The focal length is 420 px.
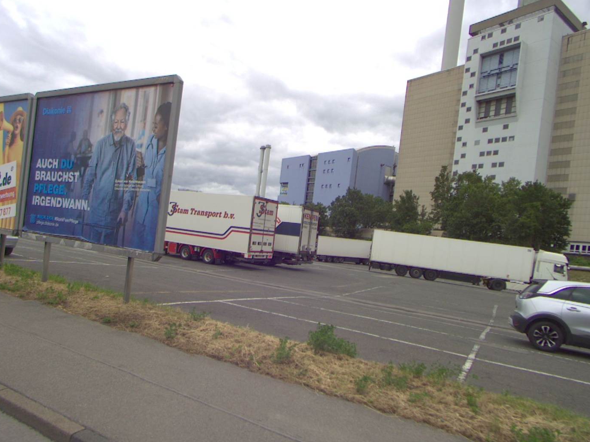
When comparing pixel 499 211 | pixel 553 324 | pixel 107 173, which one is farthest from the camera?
pixel 499 211

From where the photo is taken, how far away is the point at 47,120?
306 inches

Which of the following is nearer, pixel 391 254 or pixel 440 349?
pixel 440 349

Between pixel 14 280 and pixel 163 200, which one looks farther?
pixel 14 280

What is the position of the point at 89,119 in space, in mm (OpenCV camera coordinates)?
(-3650, -1727, 7290)

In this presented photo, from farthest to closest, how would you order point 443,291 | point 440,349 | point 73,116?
point 443,291 → point 440,349 → point 73,116

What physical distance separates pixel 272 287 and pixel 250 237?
19.9ft

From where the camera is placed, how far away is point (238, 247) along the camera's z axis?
23.1 meters

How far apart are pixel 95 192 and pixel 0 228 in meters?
2.98

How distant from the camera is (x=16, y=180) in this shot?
8.07 m

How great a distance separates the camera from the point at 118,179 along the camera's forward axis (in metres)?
6.80

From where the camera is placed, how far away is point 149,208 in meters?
6.42

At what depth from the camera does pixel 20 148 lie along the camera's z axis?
8106mm

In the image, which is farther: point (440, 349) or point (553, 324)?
point (553, 324)

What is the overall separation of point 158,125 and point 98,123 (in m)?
1.46

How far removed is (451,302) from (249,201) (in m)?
11.1

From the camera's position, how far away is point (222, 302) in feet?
32.5

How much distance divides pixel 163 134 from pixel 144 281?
643 centimetres

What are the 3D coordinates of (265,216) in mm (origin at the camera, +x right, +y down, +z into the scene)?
(-1700, -243, 23967)

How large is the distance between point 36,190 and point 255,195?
1563 centimetres

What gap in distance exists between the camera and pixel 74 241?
7085 mm

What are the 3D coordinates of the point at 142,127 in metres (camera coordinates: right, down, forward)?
(-2.44, -1.43, 6.63)

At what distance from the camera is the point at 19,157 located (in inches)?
320
